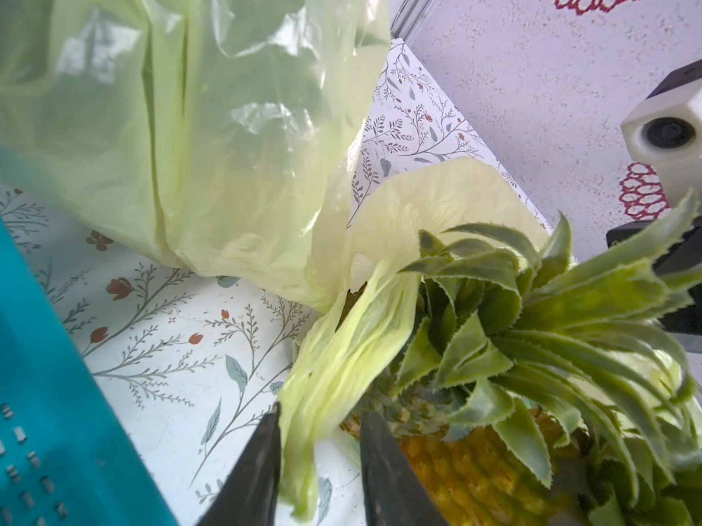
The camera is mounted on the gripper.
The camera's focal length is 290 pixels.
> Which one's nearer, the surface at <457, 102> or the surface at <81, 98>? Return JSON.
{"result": "surface at <81, 98>"}
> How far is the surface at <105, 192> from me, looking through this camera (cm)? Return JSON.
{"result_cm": 10.0}
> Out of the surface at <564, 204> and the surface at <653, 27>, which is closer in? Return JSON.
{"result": "surface at <653, 27>"}
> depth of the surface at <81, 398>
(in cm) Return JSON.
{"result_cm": 10.3}
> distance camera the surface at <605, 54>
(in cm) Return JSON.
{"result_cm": 47.9}
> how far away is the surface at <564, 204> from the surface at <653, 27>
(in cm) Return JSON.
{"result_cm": 25.9}
